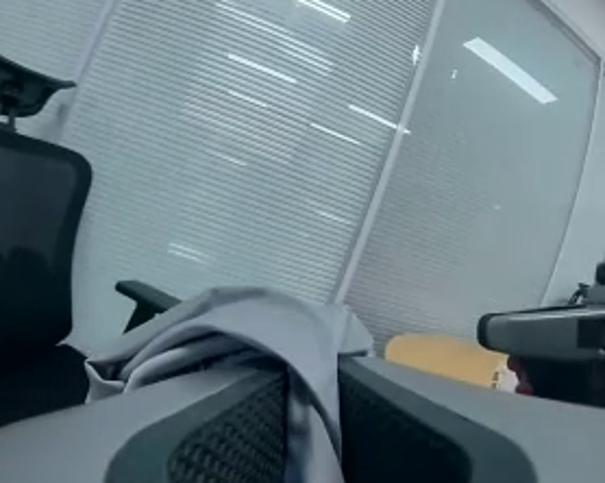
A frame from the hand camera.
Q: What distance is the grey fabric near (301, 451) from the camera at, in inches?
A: I'd estimate 4.2 in.
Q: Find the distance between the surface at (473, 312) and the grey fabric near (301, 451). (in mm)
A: Around 1494 mm, point to point.
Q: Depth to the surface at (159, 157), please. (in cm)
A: Around 101.0 cm.
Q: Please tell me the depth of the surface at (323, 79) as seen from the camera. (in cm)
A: Approximately 104.6 cm.
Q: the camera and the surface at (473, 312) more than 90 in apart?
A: no
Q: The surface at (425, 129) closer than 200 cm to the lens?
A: yes
